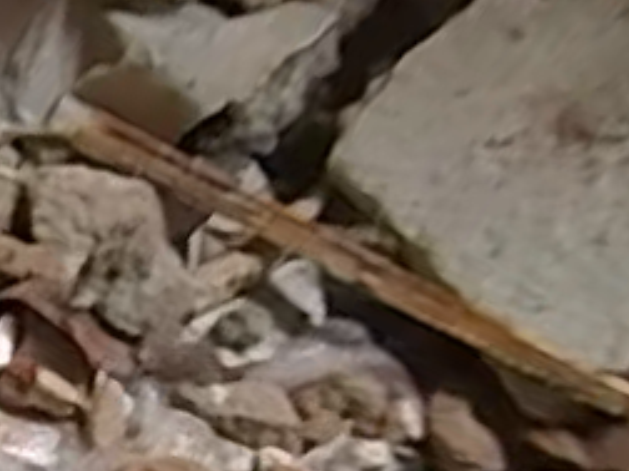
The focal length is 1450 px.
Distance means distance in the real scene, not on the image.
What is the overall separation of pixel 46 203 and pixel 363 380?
0.13 m

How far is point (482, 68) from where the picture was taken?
0.54 metres

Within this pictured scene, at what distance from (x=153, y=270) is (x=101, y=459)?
0.219 ft

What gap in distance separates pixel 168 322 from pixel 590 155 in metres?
0.16

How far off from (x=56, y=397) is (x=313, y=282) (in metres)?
0.12

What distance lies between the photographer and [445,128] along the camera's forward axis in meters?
0.53

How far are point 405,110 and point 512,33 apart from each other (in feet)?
0.16

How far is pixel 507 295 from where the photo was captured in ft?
1.65

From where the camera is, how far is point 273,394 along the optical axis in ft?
1.61

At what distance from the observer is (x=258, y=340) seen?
1.660ft

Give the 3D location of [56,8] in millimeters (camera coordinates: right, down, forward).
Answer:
(-97, -86, 545)

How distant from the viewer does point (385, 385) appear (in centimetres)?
49.7

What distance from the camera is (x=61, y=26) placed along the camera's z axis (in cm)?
54.6

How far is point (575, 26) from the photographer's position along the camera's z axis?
1.776 feet

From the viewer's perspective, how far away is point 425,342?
51.8 centimetres

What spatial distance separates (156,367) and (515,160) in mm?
147

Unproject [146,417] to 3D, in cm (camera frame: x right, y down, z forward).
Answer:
(-5.3, 5.8, 46.0)

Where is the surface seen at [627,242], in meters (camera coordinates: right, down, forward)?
(0.103, 0.003, 0.502)

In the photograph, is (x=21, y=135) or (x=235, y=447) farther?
(x=21, y=135)

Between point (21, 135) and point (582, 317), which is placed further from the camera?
point (21, 135)
